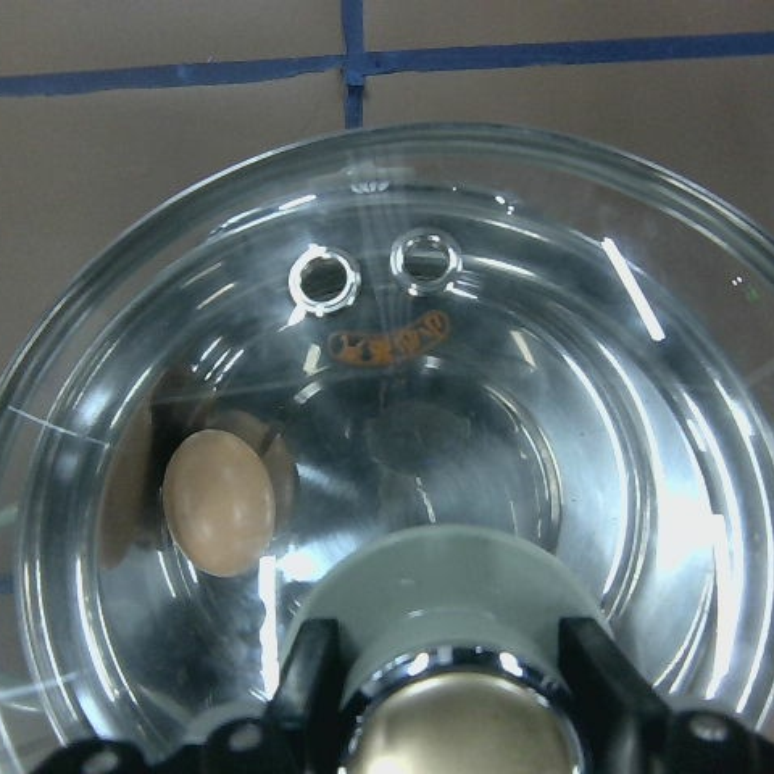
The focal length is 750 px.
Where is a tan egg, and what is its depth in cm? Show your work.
Location: (218, 492)
Edges: (199, 433), (239, 572)
Apparent size = sqrt((239 - 199)^2 + (572 - 433)^2) = 145 px
Real size: about 5.1 cm
Depth = focal length * real size / apparent size = 750 * 5.1 / 145 = 26.4 cm
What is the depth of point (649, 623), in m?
0.273
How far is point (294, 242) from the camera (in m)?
0.214
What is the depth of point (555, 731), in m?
0.127
